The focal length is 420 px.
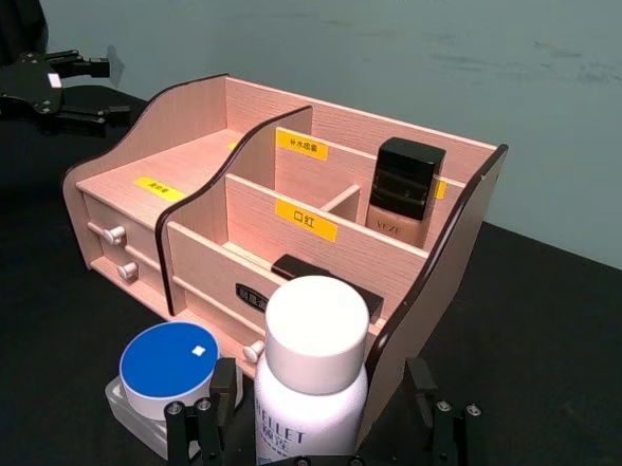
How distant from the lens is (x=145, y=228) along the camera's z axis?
0.293m

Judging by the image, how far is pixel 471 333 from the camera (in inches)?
13.00

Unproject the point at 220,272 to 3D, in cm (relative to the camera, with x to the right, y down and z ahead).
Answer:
(-5.7, 2.5, 26.0)

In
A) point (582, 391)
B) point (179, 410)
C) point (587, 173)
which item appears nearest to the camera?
point (179, 410)

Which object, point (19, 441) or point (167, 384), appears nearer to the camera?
point (167, 384)

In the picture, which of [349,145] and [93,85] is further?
[93,85]

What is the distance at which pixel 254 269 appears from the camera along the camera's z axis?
9.40 inches

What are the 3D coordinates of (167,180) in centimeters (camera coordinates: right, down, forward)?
(-11.8, -4.3, 33.9)

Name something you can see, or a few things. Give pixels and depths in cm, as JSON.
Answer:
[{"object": "tiered storage box", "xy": [177, 166], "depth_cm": 36.1}, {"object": "watermelon frost", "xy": [169, 367], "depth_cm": 22.0}, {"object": "facial cleanser", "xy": [310, 377], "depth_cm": 13.6}, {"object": "black-capped cosmetic bottle", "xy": [405, 192], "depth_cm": 26.0}]

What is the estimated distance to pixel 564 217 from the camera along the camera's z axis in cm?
44.2

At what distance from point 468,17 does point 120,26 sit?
0.609m

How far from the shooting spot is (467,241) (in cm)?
29.6

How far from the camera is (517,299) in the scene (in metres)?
0.367

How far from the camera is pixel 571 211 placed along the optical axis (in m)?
0.436

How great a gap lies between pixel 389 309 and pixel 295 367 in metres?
0.142

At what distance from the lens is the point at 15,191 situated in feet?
1.529

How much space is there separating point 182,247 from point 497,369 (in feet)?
0.787

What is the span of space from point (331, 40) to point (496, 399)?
42.9 cm
